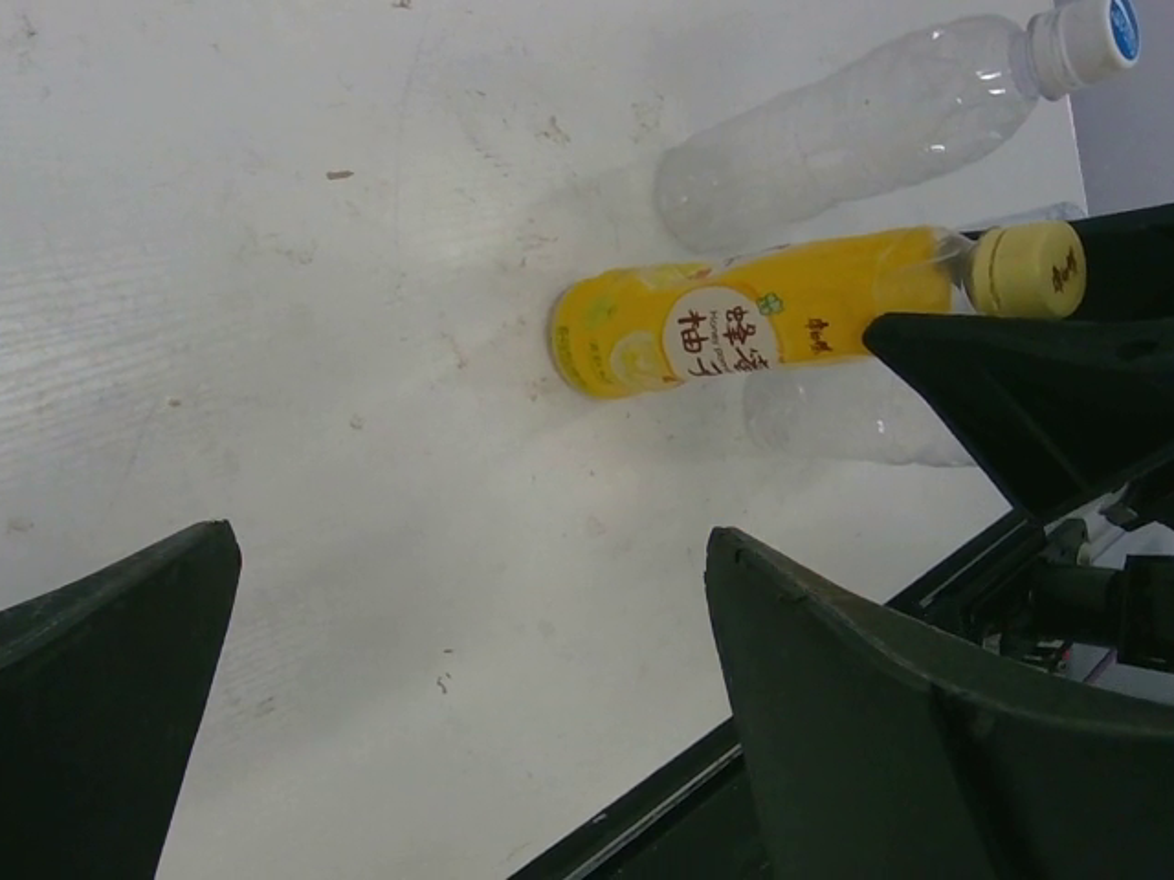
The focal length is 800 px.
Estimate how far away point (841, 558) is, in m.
0.531
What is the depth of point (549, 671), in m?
0.408
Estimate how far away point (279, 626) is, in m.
0.337
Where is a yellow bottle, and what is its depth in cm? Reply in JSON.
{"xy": [659, 325], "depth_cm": 34.3}
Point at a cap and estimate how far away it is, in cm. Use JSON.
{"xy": [1028, 261], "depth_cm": 23.5}
